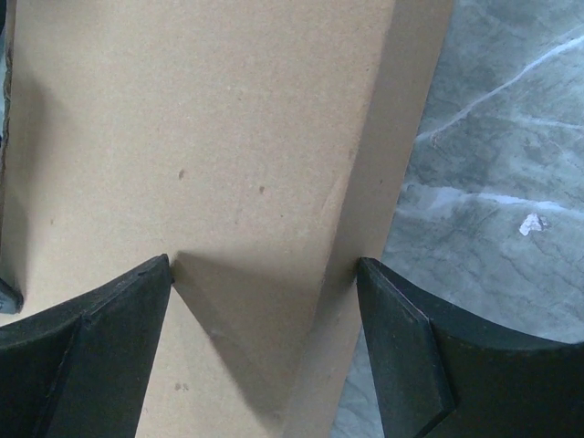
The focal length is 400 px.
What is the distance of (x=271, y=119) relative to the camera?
126mm

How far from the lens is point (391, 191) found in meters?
0.15

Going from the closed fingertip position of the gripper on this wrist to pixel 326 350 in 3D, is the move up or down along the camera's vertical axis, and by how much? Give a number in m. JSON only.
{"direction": "down", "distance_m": 0.031}

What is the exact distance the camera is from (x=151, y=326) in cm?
12.5

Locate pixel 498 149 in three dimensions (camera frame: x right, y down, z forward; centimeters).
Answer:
(7.9, -2.7, 15.3)

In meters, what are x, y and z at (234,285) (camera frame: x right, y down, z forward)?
(-0.020, 0.023, 0.138)

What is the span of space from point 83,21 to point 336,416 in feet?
0.70

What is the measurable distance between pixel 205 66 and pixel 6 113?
0.13 m

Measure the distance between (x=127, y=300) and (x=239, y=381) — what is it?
5.6 cm

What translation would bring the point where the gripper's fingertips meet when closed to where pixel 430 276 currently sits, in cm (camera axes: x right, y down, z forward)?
(6.9, 0.6, 2.0)

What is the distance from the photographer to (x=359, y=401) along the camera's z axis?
18.9 centimetres

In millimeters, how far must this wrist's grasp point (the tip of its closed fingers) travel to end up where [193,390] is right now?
55

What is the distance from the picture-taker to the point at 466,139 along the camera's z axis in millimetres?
157

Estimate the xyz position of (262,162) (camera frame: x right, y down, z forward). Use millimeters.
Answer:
(-10, -18, 129)

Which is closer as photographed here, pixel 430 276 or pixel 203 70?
pixel 203 70

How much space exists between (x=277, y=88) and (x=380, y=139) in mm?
36

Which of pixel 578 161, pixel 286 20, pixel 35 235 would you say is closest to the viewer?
pixel 286 20

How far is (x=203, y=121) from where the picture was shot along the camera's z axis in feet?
0.45

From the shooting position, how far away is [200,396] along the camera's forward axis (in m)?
0.15

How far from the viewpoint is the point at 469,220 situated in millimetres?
160

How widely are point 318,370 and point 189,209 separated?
0.08m

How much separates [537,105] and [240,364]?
0.14 metres

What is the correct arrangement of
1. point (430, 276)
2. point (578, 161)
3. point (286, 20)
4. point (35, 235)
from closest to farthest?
point (286, 20) → point (578, 161) → point (430, 276) → point (35, 235)

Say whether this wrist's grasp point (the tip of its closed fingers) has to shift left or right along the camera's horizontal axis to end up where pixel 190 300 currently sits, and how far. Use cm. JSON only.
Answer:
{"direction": "left", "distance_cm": 2.8}

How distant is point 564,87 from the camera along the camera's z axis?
0.464 ft

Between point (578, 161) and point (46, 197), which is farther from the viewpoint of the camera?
point (46, 197)

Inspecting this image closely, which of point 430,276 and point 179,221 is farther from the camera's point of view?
point 430,276
